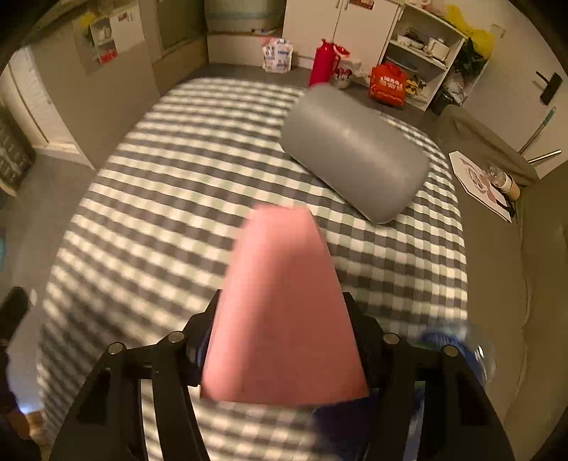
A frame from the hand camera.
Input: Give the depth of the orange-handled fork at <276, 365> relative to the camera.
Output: I can't answer that: there isn't an orange-handled fork in the photo.
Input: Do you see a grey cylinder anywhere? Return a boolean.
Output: true
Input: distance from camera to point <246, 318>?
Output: about 76 mm
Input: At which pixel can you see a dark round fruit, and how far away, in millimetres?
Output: No dark round fruit in view, so I can't say.
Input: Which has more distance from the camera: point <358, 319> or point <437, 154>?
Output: point <437, 154>
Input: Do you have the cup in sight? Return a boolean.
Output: true
